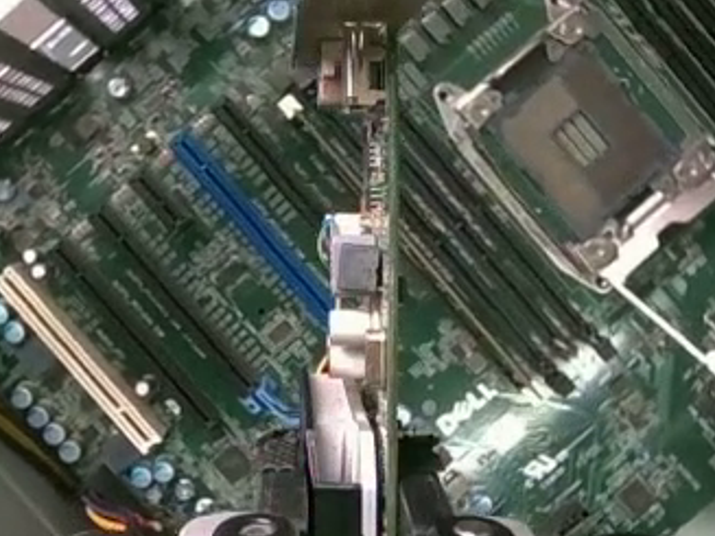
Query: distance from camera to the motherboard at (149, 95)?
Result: 31.5 centimetres.
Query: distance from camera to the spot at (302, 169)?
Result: 32.1 centimetres.
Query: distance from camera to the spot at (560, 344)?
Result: 33.3 centimetres.
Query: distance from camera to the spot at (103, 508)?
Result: 29.5 centimetres.
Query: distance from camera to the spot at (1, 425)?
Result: 30.9 centimetres.
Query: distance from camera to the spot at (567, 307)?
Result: 33.2 centimetres.
